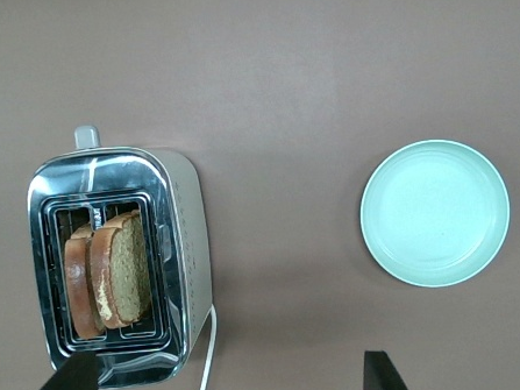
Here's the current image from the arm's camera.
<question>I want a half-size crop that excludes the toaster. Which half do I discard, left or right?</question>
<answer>left</answer>
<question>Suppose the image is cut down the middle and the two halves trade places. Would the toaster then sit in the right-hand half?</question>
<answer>yes</answer>
